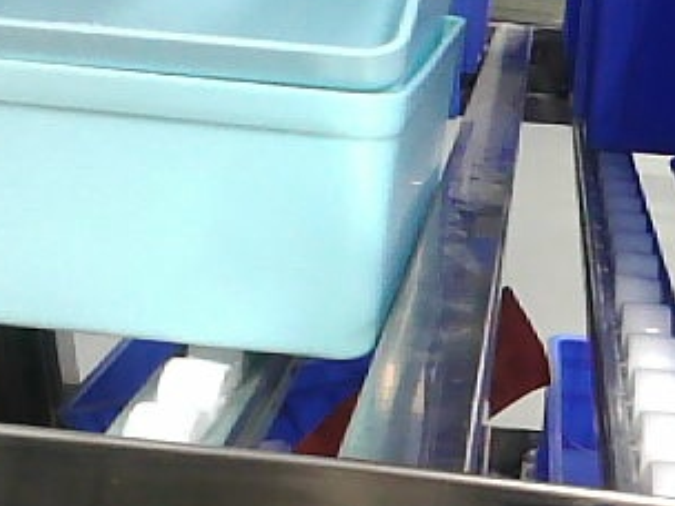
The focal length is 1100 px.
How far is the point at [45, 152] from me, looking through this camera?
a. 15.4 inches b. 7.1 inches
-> a. 15.4 inches
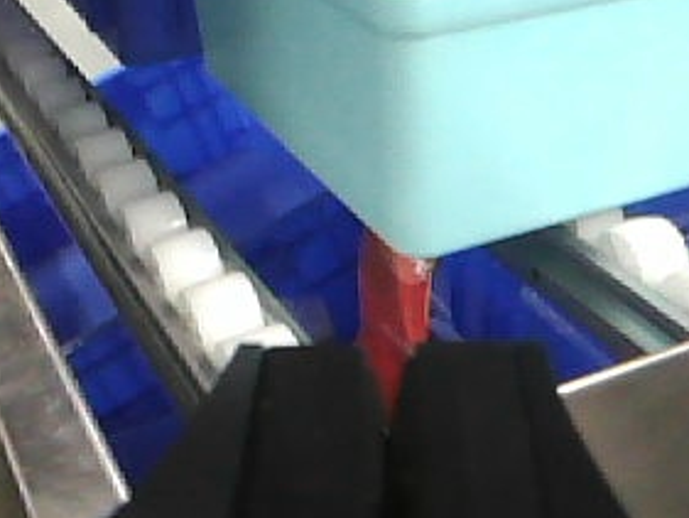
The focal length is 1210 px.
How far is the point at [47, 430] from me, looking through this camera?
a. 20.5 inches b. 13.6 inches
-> b. 13.6 inches
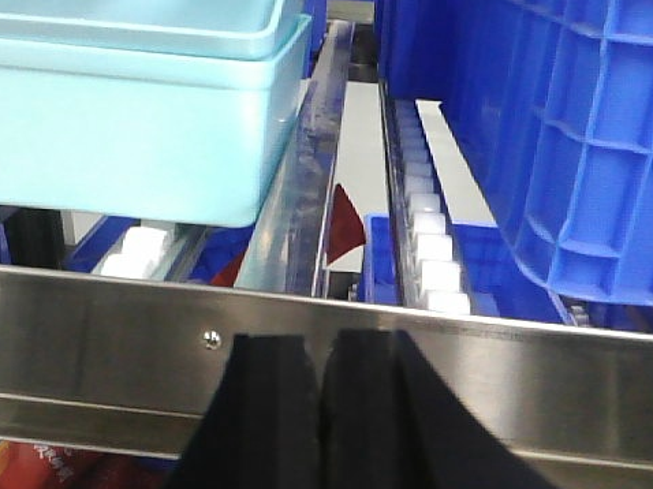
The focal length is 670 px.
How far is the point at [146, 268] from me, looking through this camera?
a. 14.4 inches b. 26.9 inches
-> a. 14.4 inches
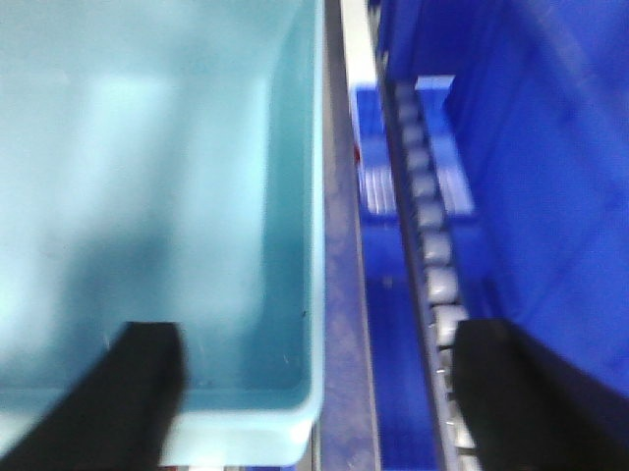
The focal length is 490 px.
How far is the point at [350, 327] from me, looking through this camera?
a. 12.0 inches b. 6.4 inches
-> a. 12.0 inches
